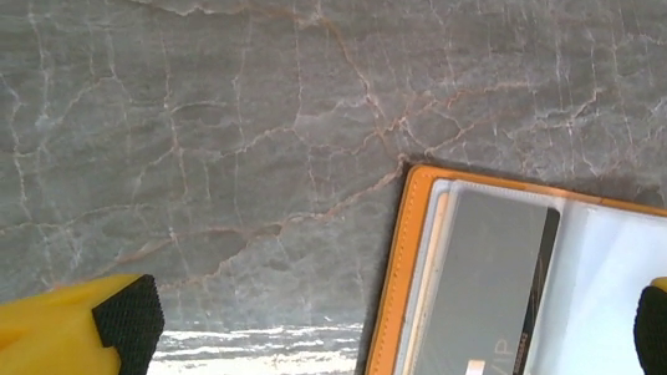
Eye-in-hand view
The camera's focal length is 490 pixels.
Measured only along the gripper's pointing direction, how far away from the fingertips is the grey card at column 485, row 298? A rough figure will do. Answer: Approximately 9 centimeters
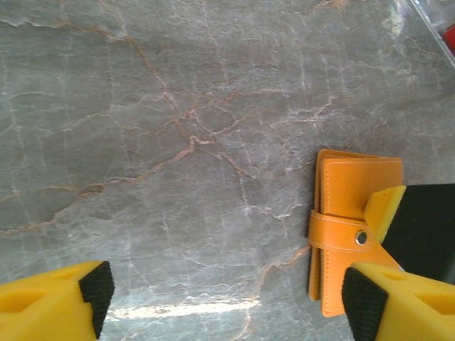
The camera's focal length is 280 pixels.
Measured only along the gripper's pointing direction, how far away from the fingertips is the card holder at column 358, row 186? A rough figure will do. Answer: Approximately 9 centimeters
